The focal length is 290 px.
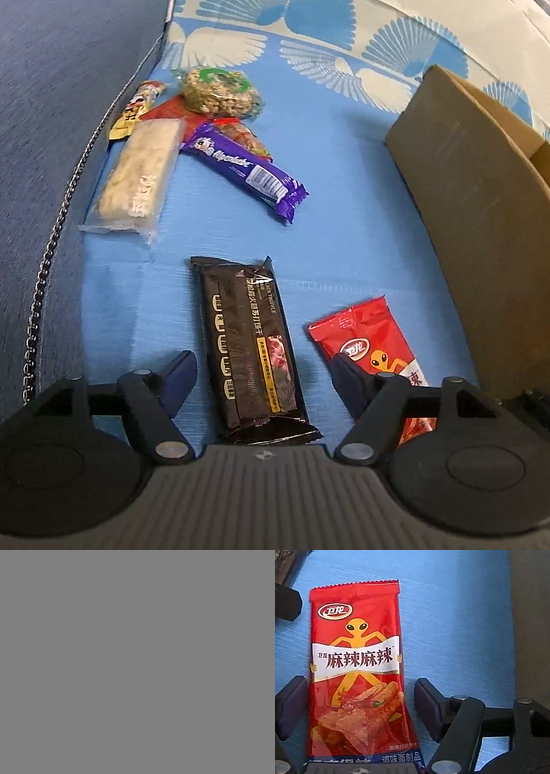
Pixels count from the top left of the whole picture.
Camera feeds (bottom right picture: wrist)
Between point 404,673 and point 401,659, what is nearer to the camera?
point 401,659

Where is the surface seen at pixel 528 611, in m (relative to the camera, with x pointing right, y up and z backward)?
(0.078, 0.031, -0.180)

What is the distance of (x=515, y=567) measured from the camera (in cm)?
22.2

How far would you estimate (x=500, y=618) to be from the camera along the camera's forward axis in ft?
0.699

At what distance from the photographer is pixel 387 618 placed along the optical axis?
0.551 feet

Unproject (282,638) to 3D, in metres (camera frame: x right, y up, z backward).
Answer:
(-0.089, 0.015, -0.183)

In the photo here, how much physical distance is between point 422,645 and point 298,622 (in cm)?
8.8

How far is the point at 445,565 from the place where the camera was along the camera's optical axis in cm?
23.5

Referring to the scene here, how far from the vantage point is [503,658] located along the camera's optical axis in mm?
197

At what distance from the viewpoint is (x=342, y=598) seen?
0.559ft

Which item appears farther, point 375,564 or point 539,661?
point 375,564

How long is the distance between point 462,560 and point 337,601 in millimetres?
126

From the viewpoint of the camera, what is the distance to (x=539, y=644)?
15.4 cm

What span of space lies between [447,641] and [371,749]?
0.097 metres

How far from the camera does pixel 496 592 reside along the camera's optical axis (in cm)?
22.6

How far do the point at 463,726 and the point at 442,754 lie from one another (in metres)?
0.016

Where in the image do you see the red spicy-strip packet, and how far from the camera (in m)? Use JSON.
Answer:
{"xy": [360, 662], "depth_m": 0.152}

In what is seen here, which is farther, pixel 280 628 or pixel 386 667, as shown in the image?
pixel 280 628
